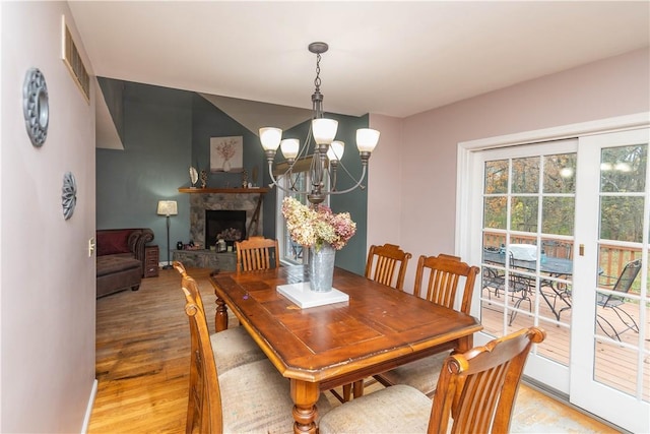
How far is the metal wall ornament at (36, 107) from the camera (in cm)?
104.9
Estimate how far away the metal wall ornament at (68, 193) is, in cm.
148.7
